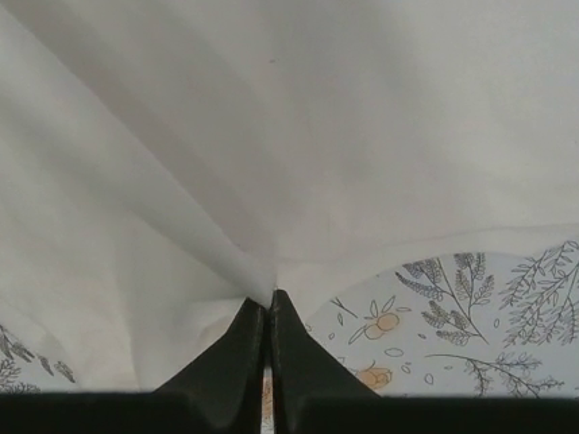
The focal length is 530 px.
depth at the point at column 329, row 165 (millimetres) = 191
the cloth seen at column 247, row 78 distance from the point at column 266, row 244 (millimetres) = 64
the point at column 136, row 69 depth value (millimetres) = 163
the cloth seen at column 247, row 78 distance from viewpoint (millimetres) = 171
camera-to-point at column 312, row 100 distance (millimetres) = 178
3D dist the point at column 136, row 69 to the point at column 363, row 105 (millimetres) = 75
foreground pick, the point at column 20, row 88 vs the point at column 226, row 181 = point at column 20, row 88
